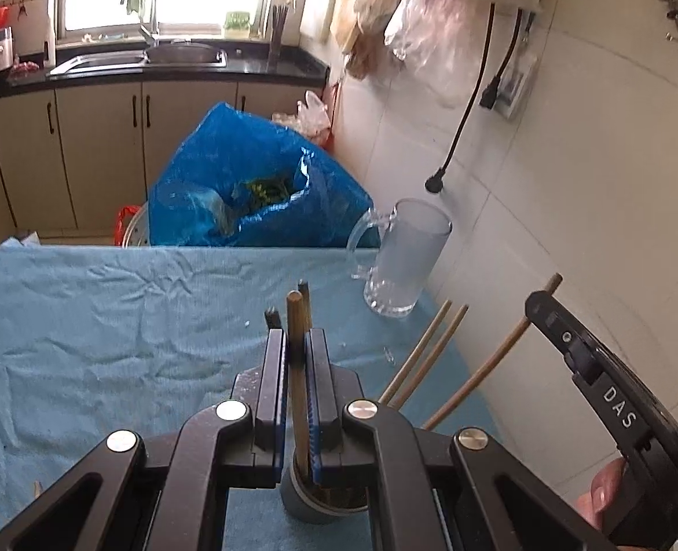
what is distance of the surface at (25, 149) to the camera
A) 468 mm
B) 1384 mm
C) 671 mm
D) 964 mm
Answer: D
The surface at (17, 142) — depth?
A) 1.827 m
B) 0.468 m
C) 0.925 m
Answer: C
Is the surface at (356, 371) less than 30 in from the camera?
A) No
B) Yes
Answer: B
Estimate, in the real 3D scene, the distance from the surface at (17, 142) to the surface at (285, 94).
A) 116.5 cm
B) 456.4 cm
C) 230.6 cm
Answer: A
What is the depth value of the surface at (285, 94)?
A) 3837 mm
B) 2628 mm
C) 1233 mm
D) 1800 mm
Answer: C
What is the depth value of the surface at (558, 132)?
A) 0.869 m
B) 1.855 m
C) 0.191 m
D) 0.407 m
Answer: D
